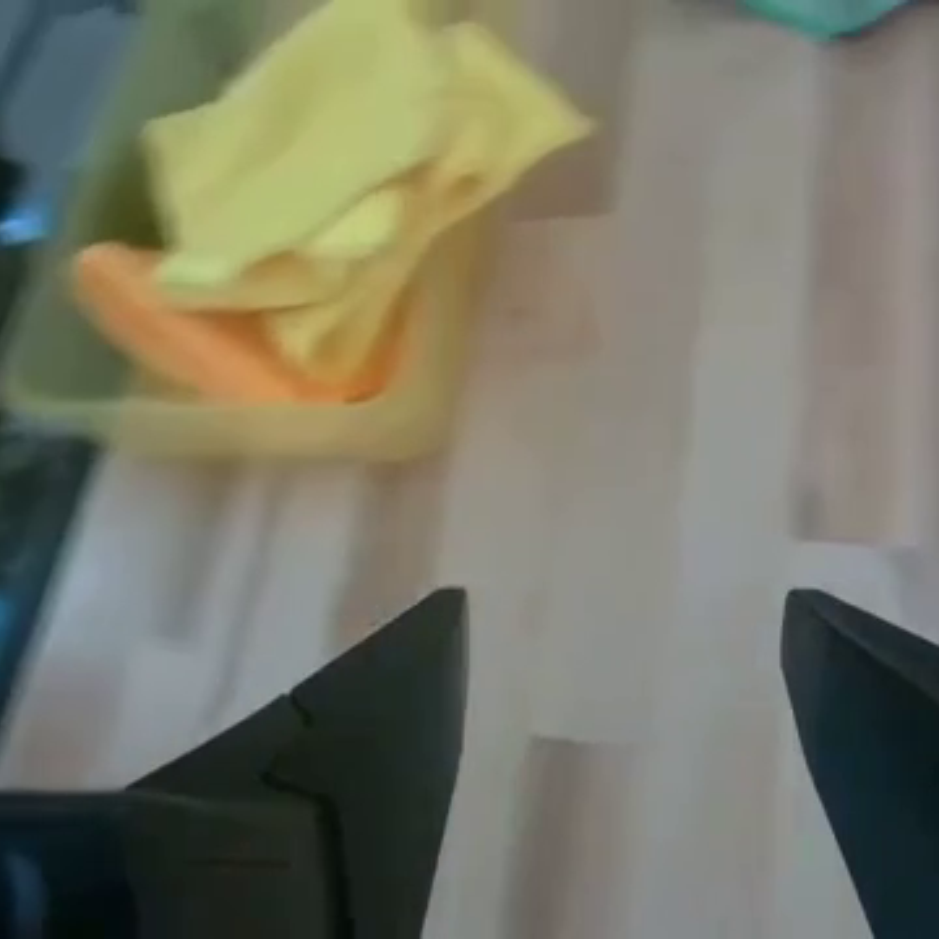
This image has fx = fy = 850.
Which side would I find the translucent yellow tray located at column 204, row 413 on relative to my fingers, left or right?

Left, judging by the image.

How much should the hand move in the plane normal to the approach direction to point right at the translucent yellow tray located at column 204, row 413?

Move 14.4 centimetres left and 3.7 centimetres down.

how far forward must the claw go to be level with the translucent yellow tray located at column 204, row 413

Approx. 21.8 centimetres.

